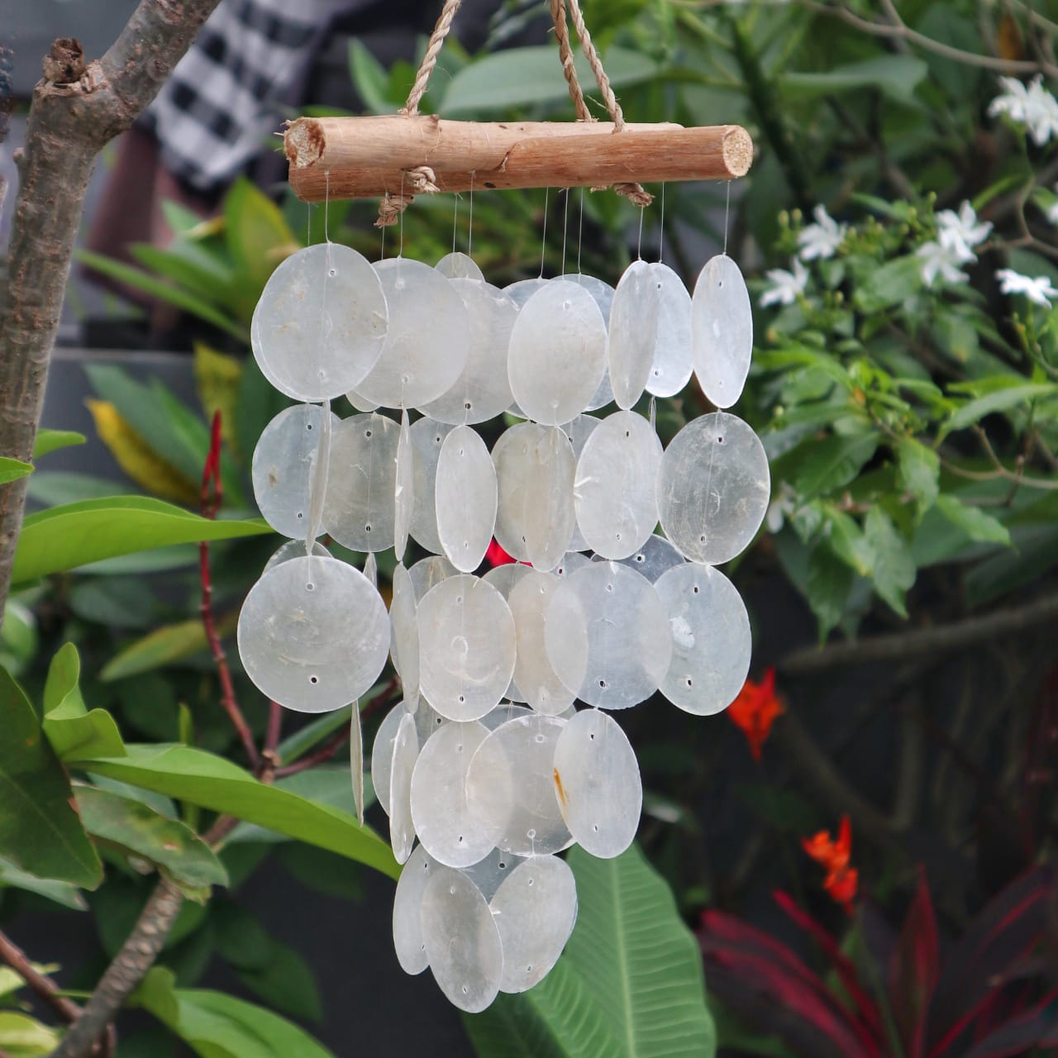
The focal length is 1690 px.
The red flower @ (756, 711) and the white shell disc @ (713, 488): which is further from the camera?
The red flower is the farther one.
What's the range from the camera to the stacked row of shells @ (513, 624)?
Around 58.8 cm.
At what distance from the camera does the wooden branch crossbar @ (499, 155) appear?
Maybe 56.8 cm.
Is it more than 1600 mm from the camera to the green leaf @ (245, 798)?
no
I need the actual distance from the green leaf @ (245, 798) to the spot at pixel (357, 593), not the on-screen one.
About 13.4 cm, straight-line.
